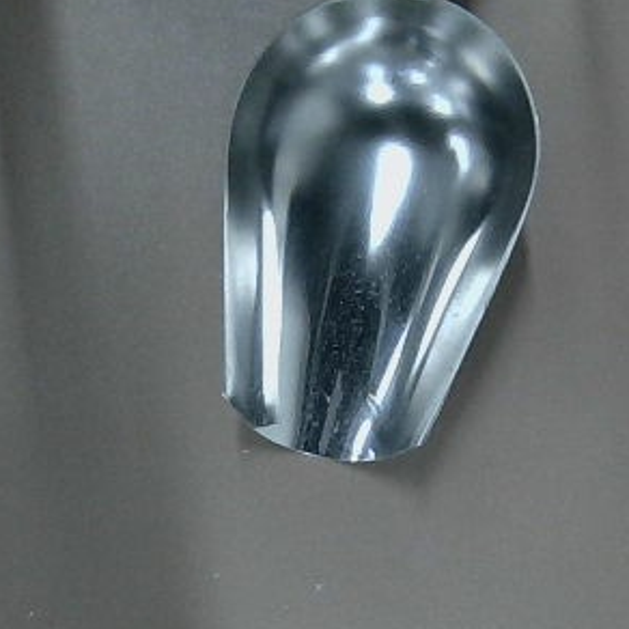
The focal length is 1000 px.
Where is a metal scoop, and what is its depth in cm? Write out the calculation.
Position in the image: (378, 250)
Edges: (224, 197), (529, 211)
Apparent size = √((529 − 224)² + (211 − 197)²) = 305 px
True size ≈ 9.9 cm
Distance = focal length × true size / apparent size = 1000 × 9.9 / 305 = 32.5 cm
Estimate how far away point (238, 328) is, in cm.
33.2
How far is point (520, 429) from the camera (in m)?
0.35
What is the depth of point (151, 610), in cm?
35.3
